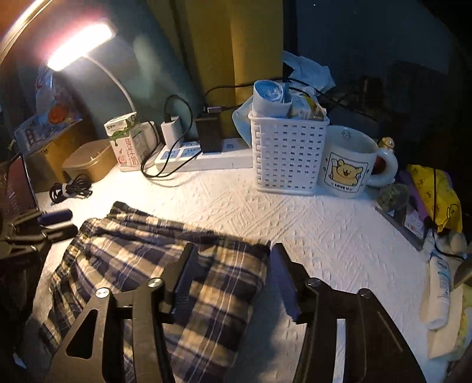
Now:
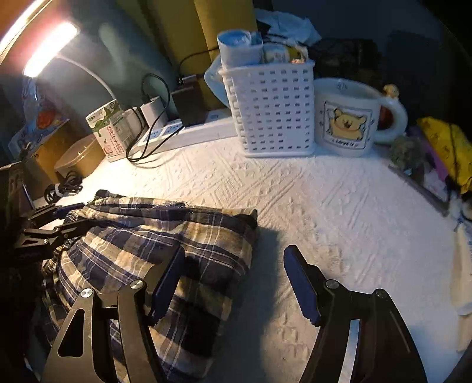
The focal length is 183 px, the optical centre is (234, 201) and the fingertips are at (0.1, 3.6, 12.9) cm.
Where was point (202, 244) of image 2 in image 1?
[230, 266]
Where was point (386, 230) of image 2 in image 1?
[368, 262]
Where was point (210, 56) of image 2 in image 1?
[236, 91]
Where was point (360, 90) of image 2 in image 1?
[361, 141]
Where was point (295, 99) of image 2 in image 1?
[308, 149]
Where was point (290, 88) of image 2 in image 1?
[306, 140]
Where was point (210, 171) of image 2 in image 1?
[226, 199]
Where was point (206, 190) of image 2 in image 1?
[223, 217]
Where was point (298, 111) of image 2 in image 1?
[308, 159]
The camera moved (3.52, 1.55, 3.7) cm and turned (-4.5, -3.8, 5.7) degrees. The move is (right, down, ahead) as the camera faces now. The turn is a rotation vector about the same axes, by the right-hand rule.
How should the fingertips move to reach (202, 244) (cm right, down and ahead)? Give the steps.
In image 1: (230, 266)
Lens distortion: small
Corrected for the turn = (230, 266) rotated by (4.5, 3.8, -5.7) degrees = (248, 250)
Disparity in x = 248 - 202 = 46 px
Pixels from centre = 248 - 234 = 14 px
Depth = (focal length × move right - pixels from centre × move ahead) / disparity = (183 × 3.52 - 14 × 3.7) / 46 = (644.16 - 51.8) / 46 = 592.36 / 46 = 12.9 cm
Right of the camera ≈ -2.3 cm
Down from the camera ≈ 3.2 cm
Offset = (right, down, depth) - fingertips = (-2.3, 3.2, 12.9) - (0.1, 3.6, 12.9) = (-2.4, -0.4, 0.0) cm
Would the fingertips close on that exact spot? maybe
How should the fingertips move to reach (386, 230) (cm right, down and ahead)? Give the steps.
In image 1: (368, 262)
Lens distortion: too large to triangulate
Depth ≈ 12.4 cm
Right of the camera ≈ 14.2 cm
Down from the camera ≈ 2.8 cm
Offset = (right, down, depth) - fingertips = (14.2, 2.8, 12.4) - (0.1, 3.6, 12.9) = (14.1, -0.8, -0.5) cm
Would the fingertips close on that exact spot? no
